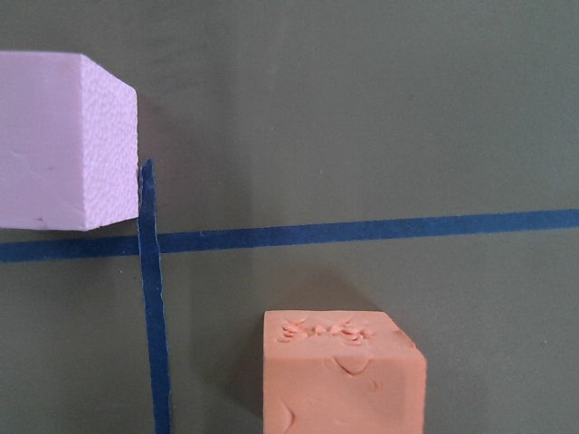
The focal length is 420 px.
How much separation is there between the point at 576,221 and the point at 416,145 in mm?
94

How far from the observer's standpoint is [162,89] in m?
0.200

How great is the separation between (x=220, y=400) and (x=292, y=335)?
0.068 m

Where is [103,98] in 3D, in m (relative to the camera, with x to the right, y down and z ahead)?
(-0.070, -0.046, 0.158)

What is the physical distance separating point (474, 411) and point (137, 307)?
0.184 meters

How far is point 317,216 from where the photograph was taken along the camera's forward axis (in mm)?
210

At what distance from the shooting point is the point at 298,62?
203 mm

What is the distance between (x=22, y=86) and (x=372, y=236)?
159mm

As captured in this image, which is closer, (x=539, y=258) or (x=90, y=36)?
(x=90, y=36)

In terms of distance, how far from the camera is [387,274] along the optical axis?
0.215 m

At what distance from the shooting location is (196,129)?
0.666ft

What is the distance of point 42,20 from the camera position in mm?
194

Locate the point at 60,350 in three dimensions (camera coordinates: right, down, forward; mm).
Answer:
(-114, 66, 208)

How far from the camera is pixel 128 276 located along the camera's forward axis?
0.207 metres

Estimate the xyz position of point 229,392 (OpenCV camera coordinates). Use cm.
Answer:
(-3.1, 8.9, 21.5)

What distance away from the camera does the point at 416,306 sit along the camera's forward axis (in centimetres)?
21.7

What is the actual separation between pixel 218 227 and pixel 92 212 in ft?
0.223

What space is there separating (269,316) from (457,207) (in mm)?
110

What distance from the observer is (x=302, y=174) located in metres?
0.208
